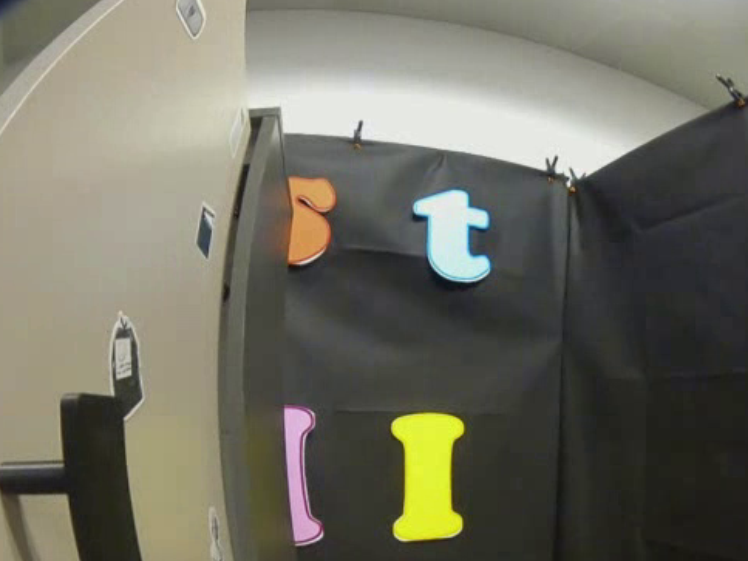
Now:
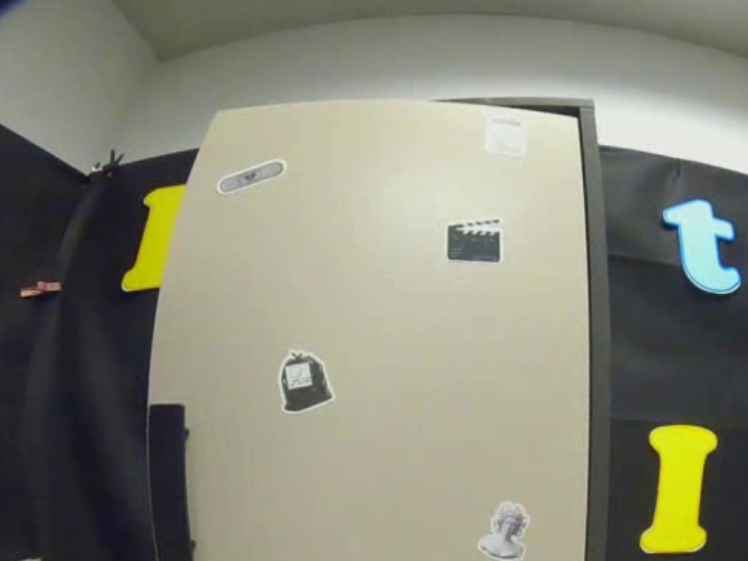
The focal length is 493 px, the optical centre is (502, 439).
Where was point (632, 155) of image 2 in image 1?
[395, 148]
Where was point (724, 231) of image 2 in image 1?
[478, 219]
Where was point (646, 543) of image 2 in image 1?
[399, 531]
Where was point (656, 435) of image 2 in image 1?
[398, 424]
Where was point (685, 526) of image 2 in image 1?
[439, 512]
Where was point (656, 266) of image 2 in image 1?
[400, 258]
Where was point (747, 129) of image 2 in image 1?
[528, 118]
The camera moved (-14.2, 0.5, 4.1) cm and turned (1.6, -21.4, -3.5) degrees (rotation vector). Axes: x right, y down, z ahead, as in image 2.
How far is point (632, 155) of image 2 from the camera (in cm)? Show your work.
Match in image 1: (395, 148)
Lens distortion: too large to triangulate
Depth ≈ 95.2 cm
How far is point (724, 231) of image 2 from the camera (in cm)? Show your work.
Match in image 1: (478, 219)
Lens distortion: too large to triangulate
Depth ≈ 95.8 cm
